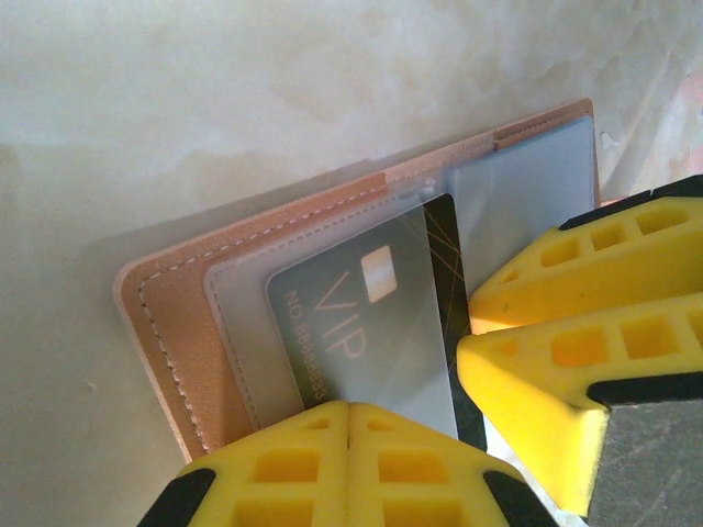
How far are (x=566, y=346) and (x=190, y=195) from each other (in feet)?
0.264

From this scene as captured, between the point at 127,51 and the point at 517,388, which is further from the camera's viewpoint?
the point at 517,388

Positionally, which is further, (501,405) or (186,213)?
(501,405)

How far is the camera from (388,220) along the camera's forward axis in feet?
0.325

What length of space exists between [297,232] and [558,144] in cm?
9.9

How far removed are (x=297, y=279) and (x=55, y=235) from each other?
41 millimetres

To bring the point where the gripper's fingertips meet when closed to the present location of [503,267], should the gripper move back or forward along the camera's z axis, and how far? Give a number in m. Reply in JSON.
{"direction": "forward", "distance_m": 0.031}

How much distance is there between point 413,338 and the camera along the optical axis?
109mm

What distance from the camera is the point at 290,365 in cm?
8.8

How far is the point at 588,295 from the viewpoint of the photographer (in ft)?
0.359

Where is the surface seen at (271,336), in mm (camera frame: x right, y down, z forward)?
(-14, 14, 85)

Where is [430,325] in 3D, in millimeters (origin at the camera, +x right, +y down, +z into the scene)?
(22, 15, 112)

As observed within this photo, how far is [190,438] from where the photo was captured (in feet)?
0.258

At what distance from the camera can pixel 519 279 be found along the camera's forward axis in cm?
11.7

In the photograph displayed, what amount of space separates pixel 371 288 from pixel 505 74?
0.249 ft

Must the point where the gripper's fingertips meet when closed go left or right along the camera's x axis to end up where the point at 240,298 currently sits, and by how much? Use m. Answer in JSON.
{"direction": "left", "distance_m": 0.020}

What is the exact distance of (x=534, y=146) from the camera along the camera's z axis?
0.130 meters

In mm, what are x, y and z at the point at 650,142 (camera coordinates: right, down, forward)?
(139, -57, 194)

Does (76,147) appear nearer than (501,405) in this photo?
Yes

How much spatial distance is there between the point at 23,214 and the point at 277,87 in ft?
0.155

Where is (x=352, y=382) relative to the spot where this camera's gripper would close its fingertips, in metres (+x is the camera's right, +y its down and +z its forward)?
(0.001, -0.008, 0.005)

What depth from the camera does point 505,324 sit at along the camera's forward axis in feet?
0.396

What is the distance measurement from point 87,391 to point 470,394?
0.086m

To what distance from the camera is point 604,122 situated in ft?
0.537

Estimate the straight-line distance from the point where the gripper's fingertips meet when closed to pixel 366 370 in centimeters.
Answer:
1.3
